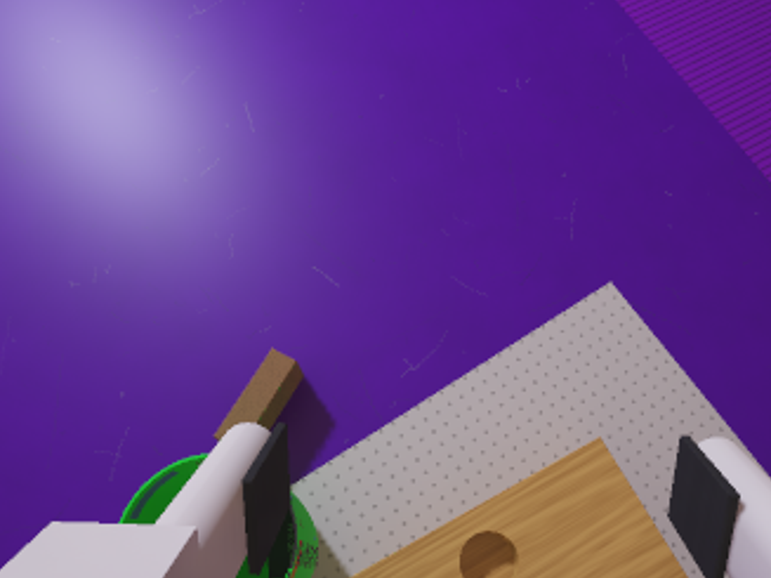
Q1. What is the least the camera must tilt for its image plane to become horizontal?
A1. 25°

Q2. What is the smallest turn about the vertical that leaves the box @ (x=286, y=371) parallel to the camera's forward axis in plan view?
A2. 33°

